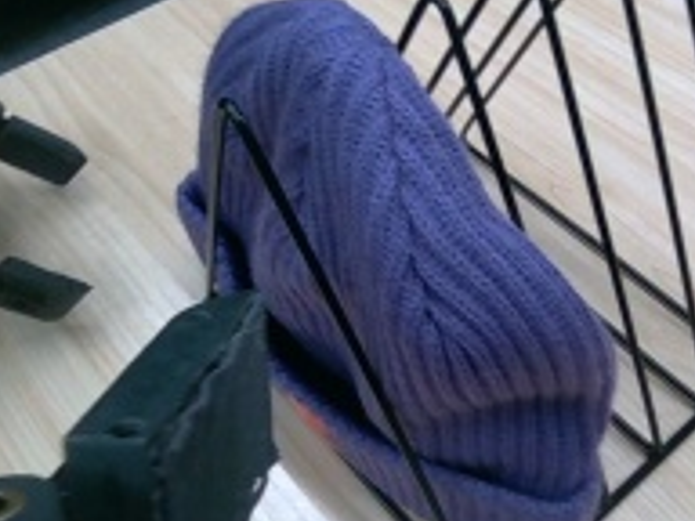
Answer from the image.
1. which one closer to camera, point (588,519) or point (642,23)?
point (588,519)
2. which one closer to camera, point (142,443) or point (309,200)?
point (142,443)
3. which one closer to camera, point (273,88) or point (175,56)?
point (273,88)
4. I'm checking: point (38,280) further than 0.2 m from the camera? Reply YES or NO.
YES
